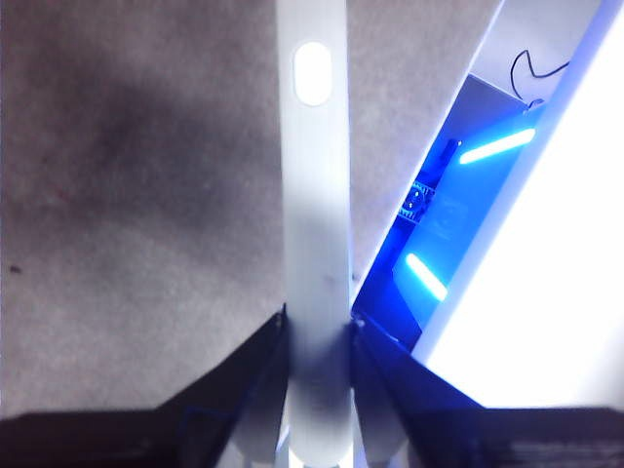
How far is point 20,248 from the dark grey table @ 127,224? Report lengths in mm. approximately 50mm
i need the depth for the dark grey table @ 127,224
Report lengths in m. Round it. approximately 0.21m
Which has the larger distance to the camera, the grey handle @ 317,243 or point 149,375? point 149,375
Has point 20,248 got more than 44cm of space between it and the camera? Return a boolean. false
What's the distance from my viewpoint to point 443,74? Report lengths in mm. approximately 211mm
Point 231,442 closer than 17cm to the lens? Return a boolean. true
